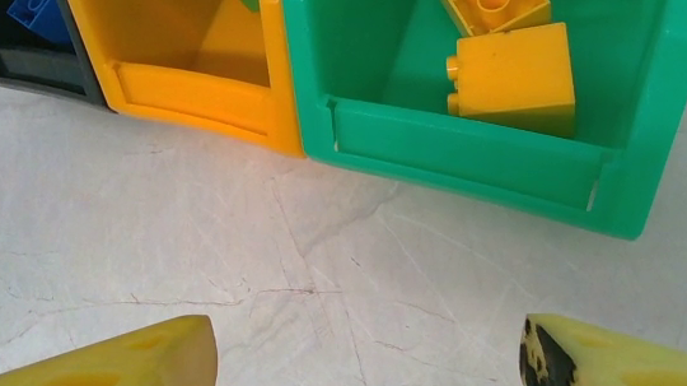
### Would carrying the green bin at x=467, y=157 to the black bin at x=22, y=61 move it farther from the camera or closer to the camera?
farther

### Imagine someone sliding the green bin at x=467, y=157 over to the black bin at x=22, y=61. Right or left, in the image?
left

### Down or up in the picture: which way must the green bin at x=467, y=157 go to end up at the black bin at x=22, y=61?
up

